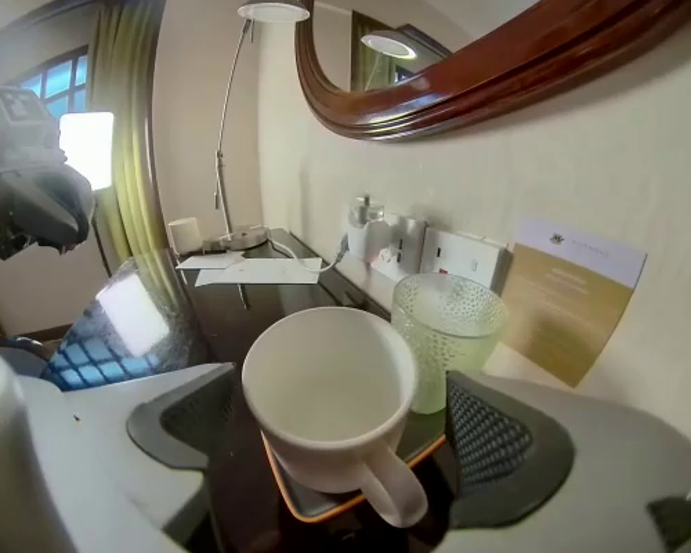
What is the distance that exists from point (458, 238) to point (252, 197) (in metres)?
1.24

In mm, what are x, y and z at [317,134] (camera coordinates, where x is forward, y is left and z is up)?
(419, 65, 324)

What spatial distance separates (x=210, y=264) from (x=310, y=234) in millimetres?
267

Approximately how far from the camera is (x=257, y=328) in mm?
271

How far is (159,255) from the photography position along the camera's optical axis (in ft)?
1.69

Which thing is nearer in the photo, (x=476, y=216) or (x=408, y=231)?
(x=476, y=216)

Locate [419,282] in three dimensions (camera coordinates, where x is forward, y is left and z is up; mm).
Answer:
(162, -59, -5)

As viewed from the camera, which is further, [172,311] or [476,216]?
[172,311]

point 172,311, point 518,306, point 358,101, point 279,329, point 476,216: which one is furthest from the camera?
point 172,311

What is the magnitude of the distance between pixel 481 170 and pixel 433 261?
10.7 centimetres

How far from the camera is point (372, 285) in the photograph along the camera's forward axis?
347 millimetres

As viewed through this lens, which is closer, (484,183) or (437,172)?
(484,183)

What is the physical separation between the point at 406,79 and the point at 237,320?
1.229 ft

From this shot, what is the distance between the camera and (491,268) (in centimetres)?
16.7

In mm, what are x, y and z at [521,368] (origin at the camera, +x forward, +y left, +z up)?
(154, -164, -87)

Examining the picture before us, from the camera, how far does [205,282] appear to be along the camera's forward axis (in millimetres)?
377

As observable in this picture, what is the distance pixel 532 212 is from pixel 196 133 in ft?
4.54

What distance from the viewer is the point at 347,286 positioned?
381mm

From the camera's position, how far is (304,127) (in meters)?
0.47

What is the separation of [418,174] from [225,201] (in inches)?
22.84

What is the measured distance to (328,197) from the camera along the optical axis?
428mm

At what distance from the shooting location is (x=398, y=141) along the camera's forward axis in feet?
0.75

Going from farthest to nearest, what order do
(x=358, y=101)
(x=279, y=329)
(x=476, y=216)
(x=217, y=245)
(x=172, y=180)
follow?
(x=172, y=180)
(x=217, y=245)
(x=358, y=101)
(x=476, y=216)
(x=279, y=329)
